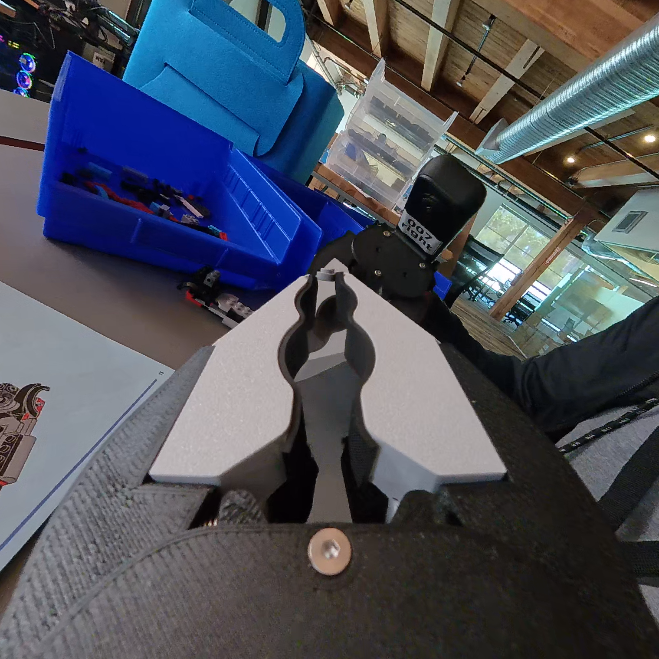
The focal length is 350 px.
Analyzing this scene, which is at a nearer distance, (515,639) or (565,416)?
(515,639)

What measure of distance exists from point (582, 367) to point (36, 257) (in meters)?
0.52

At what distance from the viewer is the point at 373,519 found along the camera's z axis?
23.1cm

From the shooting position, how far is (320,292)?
252mm

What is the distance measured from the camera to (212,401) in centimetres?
8.0

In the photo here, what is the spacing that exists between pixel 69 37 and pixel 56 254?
3.99m

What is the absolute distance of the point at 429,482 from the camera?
65 mm

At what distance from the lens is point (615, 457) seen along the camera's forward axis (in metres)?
0.28

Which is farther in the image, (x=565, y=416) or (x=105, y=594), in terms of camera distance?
(x=565, y=416)

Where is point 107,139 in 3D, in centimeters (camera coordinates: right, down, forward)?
(-29.6, -25.5, 45.8)

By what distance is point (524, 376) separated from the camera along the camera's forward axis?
1.459 ft

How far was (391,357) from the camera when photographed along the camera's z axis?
91mm

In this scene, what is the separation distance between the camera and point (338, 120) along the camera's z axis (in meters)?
0.76

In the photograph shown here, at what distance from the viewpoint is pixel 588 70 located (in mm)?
2744

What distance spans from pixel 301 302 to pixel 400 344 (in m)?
0.04

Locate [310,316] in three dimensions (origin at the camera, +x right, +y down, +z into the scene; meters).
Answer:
(-0.007, -0.005, 0.128)

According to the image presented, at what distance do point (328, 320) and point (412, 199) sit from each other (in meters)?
0.10

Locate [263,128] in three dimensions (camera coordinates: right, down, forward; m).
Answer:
(-0.108, -0.330, 0.561)

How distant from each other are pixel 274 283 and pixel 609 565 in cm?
40.4

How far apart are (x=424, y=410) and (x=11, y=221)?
0.34 m
